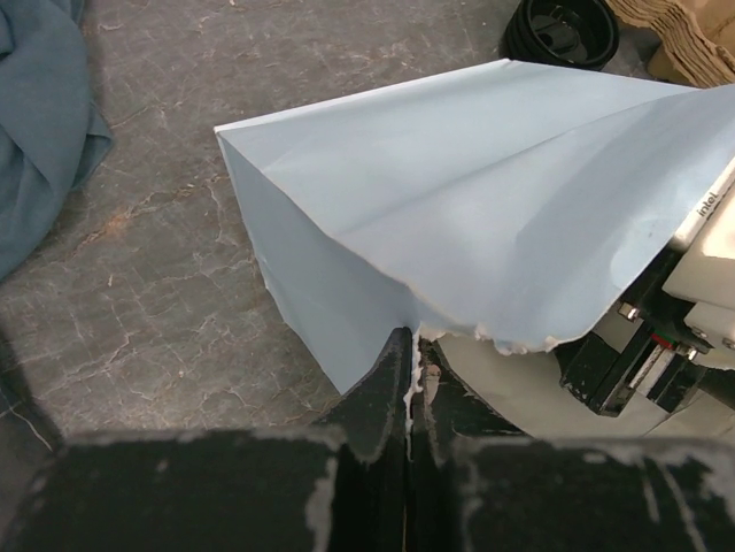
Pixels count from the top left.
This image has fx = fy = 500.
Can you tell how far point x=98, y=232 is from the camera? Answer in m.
0.327 meters
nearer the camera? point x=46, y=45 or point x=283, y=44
point x=46, y=45
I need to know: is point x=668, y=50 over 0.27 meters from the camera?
yes
